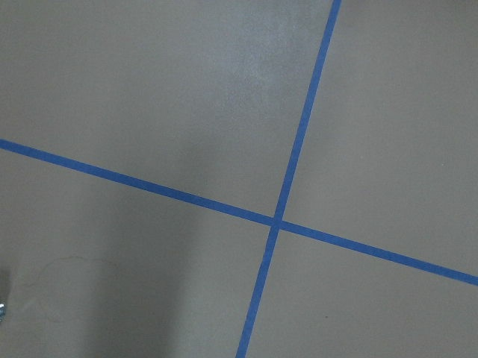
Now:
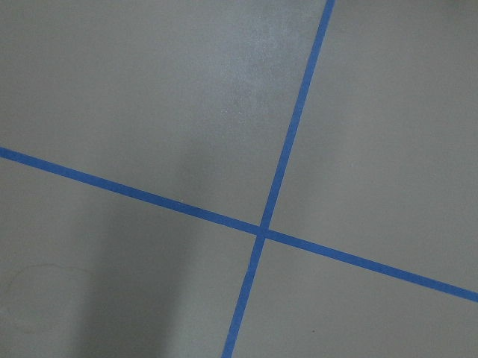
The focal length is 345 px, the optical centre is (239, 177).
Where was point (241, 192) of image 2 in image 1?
[255, 185]
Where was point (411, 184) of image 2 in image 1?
[419, 175]
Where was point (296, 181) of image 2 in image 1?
[308, 174]
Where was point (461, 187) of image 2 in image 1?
[468, 177]
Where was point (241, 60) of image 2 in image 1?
[252, 56]
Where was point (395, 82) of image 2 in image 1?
[403, 75]
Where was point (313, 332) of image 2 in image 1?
[326, 318]
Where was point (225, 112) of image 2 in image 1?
[238, 107]
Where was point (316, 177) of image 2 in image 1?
[327, 169]
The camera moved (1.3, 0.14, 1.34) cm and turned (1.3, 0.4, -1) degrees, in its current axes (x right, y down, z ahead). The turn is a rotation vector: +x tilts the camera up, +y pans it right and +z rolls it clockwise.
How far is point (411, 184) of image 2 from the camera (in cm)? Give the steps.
Same point in image 1: (419, 175)
Lens distortion: small
Without the rotation = (419, 175) rotated by (-1.3, -0.4, 1) degrees = (416, 186)
Disparity in x = 416 - 411 = 5 px, too small to triangulate
Depth ≈ 39.1 cm
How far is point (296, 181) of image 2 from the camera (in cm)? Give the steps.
Same point in image 1: (308, 174)
Lens distortion: small
Without the rotation = (308, 174) rotated by (-1.3, -0.4, 1) degrees = (305, 183)
Disparity in x = 305 - 296 = 9 px, too small to triangulate
Depth ≈ 37.9 cm
